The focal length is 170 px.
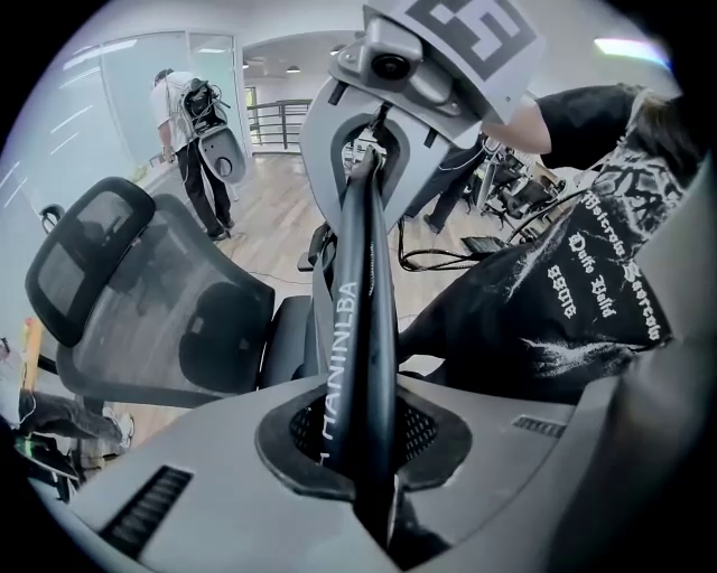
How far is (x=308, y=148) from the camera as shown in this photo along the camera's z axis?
89 millimetres

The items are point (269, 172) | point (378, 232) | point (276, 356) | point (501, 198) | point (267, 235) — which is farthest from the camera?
point (269, 172)

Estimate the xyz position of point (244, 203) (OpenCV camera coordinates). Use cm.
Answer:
(-141.3, -104.1, 174.1)

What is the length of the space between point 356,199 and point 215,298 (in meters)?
0.544

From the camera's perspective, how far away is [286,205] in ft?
5.756

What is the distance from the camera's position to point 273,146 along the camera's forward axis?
270.4cm

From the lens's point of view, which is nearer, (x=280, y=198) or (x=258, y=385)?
(x=258, y=385)

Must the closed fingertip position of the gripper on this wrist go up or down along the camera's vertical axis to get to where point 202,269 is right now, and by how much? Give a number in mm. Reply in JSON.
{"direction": "up", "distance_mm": 104}

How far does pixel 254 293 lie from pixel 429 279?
1.272 m

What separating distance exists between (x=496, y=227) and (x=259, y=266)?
9.665ft

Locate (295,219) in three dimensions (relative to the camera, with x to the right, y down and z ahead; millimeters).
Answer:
(-656, -694, 1623)

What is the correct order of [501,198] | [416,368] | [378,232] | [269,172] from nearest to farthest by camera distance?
[378,232] < [416,368] < [501,198] < [269,172]

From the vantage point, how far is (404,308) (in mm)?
1219

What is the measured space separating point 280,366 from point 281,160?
11.309ft

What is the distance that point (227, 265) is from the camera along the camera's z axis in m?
0.465

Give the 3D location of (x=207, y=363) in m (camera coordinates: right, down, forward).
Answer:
(-0.422, 0.215, 0.355)

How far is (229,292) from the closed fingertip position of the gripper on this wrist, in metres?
0.553

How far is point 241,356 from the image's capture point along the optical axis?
0.469 m

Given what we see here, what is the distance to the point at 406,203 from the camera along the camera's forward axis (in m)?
0.121

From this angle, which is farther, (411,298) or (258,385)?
(411,298)

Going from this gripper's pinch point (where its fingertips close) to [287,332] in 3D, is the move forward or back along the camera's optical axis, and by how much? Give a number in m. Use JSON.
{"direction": "forward", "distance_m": 0.501}

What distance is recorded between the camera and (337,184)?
110 millimetres

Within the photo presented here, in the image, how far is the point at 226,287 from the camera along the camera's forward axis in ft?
1.503

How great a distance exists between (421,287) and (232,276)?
1.253 metres

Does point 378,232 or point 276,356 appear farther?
point 276,356

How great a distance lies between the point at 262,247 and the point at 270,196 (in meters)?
0.939

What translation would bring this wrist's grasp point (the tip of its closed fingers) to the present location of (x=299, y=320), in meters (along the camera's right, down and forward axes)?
(-0.238, 0.080, 0.522)
